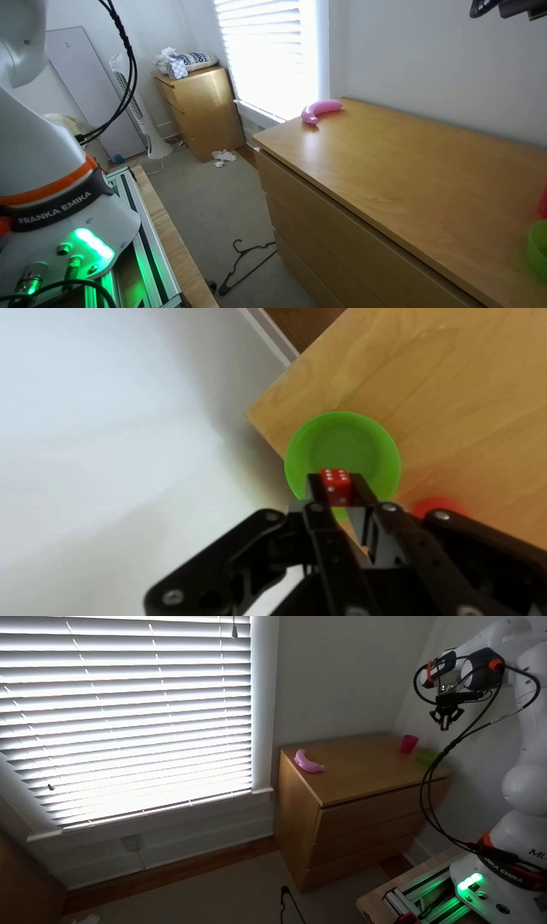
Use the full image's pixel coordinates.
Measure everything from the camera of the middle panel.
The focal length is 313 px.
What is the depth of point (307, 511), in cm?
12.5
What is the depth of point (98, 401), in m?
0.307
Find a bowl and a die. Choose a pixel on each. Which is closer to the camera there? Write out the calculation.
Bowl: at (344, 445), depth ≈ 36.2 cm
Die: at (337, 481), depth ≈ 15.6 cm
Depths: 15.6 < 36.2
Answer: die
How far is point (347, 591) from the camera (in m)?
0.075
